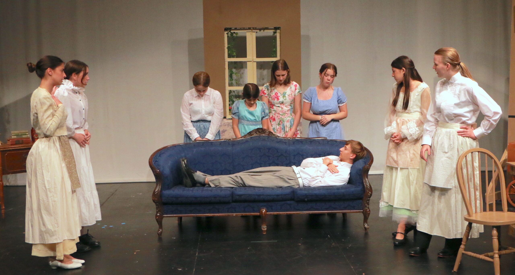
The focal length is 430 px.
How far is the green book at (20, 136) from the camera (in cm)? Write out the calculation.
Edges: (10, 136), (30, 136)
Physical size ≈ 25.4 cm
Apparent size = 30 − 10 = 20 px
Depth = focal length × physical size ÷ apparent size = 430 × 25.4 ÷ 20 = 546.1 cm
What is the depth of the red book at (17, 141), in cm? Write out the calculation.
Edges: (7, 141), (31, 140)
Physical size ≈ 30.7 cm
Apparent size = √((31 − 7)² + (141 − 140)²) = 24 px
Depth = focal length × physical size ÷ apparent size = 430 × 30.7 ÷ 24 = 550.0 cm
